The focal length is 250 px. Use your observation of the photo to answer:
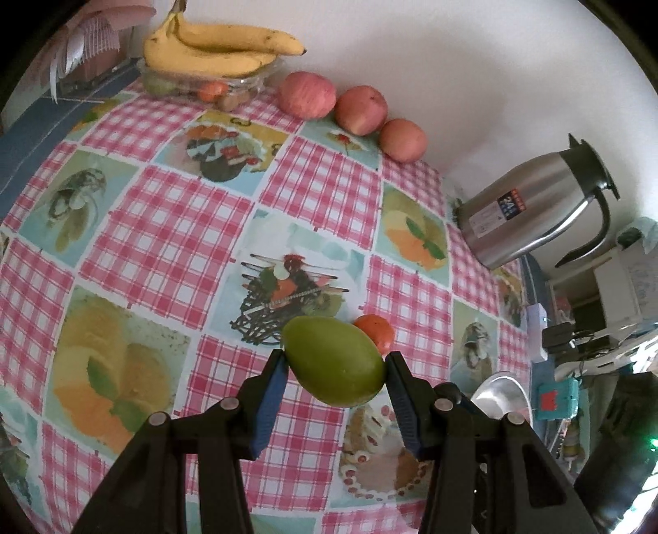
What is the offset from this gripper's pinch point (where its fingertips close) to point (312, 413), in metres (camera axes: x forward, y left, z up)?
(0.047, 0.016, -0.060)

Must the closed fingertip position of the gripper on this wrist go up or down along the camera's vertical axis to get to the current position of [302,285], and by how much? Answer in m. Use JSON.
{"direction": "up", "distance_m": 0.038}

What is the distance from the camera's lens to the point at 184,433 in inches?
2.47

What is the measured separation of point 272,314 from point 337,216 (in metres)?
0.120

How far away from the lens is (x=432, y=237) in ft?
1.014

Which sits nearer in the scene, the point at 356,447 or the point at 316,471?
the point at 316,471

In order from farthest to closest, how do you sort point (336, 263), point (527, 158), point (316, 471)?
1. point (527, 158)
2. point (336, 263)
3. point (316, 471)

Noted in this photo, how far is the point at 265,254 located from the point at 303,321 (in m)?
0.107

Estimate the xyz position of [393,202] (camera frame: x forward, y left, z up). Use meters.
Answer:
(0.295, -0.074, 0.108)

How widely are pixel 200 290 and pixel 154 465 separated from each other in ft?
0.473

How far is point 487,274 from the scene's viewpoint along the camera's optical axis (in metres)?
0.358

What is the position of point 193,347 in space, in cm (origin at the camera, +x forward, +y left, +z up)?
(15.6, 9.9, -4.1)

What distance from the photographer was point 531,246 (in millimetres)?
302

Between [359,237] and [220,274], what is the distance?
0.140 m

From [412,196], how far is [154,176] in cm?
31.5

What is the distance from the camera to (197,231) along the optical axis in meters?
0.182

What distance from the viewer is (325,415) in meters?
0.181

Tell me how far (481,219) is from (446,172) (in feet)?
0.440

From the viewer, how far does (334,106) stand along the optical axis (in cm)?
29.4

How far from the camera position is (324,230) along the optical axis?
23.7 centimetres

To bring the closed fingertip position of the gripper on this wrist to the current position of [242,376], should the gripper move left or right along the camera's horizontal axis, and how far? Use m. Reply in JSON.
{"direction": "left", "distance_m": 0.065}

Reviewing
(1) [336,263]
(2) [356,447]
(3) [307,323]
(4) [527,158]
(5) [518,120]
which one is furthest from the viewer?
(4) [527,158]

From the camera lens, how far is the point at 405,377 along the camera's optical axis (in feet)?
0.313

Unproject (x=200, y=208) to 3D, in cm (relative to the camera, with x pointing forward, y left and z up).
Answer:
(18.8, 11.4, 7.0)

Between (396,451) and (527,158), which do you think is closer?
(396,451)

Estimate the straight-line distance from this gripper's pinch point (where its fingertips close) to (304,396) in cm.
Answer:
7.2
